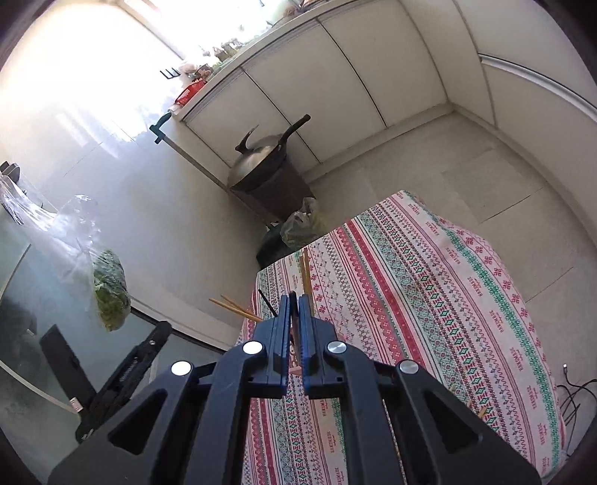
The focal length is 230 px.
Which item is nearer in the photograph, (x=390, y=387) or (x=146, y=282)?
(x=390, y=387)

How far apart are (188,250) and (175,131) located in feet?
1.952

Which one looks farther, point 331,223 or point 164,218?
point 331,223

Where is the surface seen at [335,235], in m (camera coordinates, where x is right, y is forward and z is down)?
(0.095, 0.527, -0.025)

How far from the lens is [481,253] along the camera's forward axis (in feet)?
0.968

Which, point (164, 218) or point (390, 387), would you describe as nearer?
point (390, 387)

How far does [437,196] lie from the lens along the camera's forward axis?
2.327 feet

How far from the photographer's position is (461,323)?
0.868ft

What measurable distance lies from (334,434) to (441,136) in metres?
1.190

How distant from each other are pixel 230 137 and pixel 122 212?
672mm

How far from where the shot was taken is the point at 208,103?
872 mm

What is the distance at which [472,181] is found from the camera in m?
0.630

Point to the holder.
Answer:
(296, 369)

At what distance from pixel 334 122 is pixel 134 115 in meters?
0.907

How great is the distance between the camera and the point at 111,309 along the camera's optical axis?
10.72 inches

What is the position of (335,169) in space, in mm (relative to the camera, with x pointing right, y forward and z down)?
(223, 1185, -417)

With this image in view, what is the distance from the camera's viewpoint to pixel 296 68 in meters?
0.769

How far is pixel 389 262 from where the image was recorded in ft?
1.312
